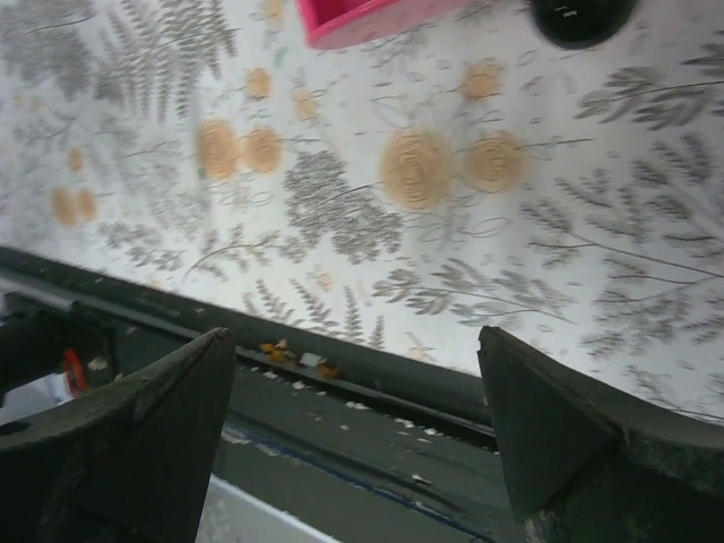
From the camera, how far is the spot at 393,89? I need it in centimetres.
25.4 cm.
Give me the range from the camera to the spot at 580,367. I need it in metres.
That's 0.239 m.
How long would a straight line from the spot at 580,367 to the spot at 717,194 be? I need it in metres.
Around 0.096 m.
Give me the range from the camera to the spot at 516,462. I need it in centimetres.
Its depth is about 11.5 cm.
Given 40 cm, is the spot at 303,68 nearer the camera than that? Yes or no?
yes
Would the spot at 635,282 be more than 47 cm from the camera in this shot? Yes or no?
no
